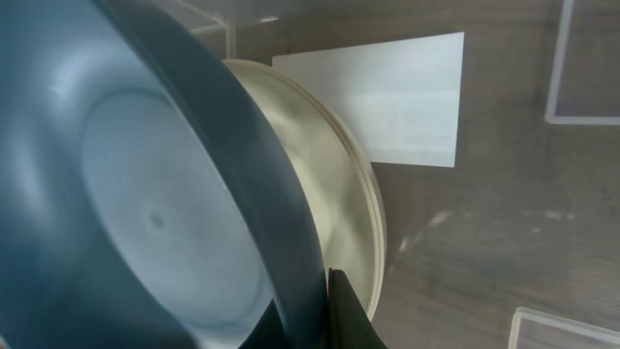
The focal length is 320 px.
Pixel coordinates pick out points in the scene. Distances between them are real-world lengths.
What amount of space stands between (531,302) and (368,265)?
0.089 meters

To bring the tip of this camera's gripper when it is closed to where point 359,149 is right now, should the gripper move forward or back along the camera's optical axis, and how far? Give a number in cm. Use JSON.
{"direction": "forward", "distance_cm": 10.2}

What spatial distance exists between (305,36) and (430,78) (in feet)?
0.289

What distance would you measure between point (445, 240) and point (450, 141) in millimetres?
60

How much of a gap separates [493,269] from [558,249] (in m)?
0.033

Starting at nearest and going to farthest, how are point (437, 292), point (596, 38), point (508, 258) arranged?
point (596, 38) < point (508, 258) < point (437, 292)

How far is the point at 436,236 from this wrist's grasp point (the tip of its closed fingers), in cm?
12.3

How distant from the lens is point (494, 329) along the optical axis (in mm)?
181

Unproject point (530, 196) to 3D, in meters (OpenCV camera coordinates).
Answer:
(0.116, 0.012, 0.162)

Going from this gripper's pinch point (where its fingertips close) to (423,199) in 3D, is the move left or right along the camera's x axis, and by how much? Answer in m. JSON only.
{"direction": "right", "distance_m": 0.071}

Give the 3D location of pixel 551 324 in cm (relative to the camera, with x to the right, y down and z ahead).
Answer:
(13.1, 8.1, 16.6)

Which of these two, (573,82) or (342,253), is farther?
(342,253)

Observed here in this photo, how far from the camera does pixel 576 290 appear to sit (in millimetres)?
159

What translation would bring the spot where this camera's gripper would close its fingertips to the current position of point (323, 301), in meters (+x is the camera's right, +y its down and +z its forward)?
(0.004, -0.004, -0.019)

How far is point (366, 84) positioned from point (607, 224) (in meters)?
0.141

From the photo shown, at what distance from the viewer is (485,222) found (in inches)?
6.89

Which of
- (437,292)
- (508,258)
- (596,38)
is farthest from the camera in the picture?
(437,292)

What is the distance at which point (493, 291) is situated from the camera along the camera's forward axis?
0.178m

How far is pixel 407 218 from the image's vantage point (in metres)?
0.197

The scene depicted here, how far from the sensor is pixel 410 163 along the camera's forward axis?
191 mm

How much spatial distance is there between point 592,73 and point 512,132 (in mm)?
39

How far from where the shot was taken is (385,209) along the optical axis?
0.203 m

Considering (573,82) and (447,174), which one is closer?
(573,82)

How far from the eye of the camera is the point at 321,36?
207mm

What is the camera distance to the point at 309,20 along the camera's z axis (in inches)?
8.24

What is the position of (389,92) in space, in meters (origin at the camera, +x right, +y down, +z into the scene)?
(0.050, -0.049, 0.190)

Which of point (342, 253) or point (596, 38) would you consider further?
point (342, 253)
